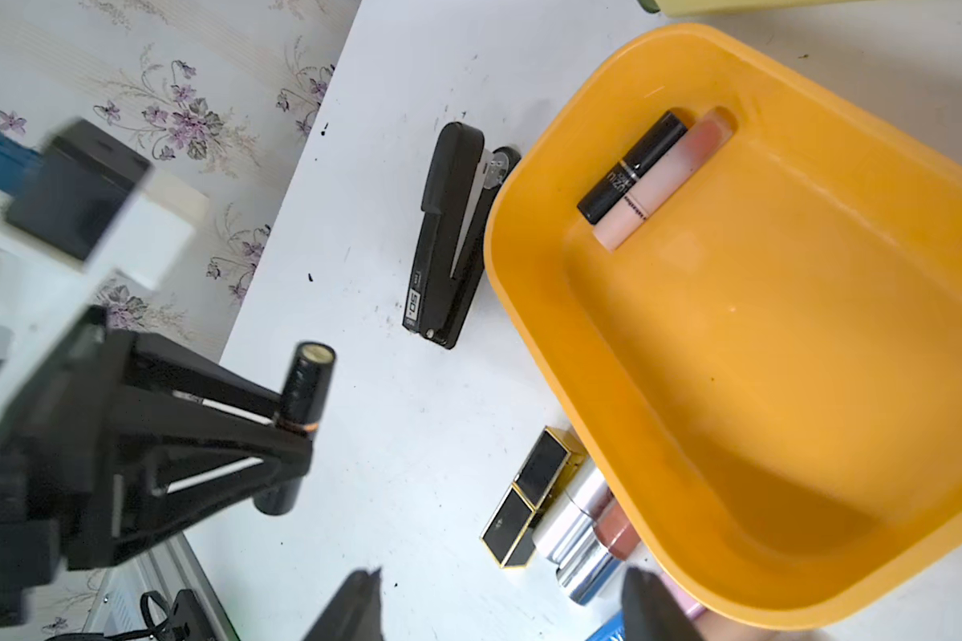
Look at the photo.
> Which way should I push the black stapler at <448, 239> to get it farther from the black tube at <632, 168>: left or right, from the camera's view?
left
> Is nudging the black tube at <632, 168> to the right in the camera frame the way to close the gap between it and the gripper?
no
